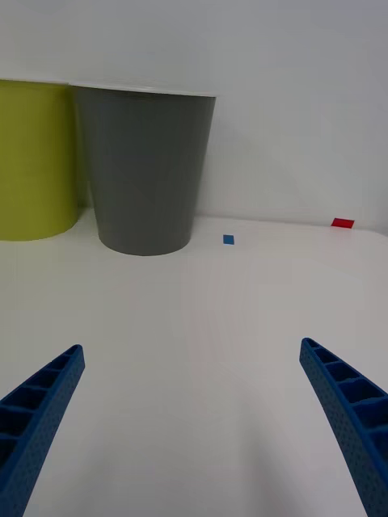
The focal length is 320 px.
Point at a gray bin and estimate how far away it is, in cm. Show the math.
Position in the image: (145, 167)
Edges: (133, 253), (145, 93)
Apparent size = √((145 − 133)² + (253 − 93)²) = 160 px
Physical size ≈ 22.6 cm
Distance from the camera = focal length × physical size ÷ apparent size = 320 × 22.6 ÷ 160 = 45.2 cm
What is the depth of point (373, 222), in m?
0.670
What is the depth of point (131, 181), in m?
0.430
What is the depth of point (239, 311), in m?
0.390
